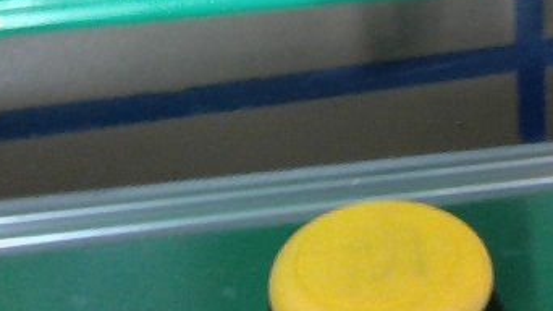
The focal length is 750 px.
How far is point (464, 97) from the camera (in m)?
0.264
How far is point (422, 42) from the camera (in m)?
0.258
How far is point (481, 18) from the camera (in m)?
0.258
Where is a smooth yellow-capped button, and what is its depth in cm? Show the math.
Pixel: (379, 281)
Edge pixels: (270, 281), (492, 281)
Size in pixels = 492 − 270 = 222 px
True size ≈ 4.2 cm
Depth = focal length × true size / size in pixels = 750 × 4.2 / 222 = 14.2 cm
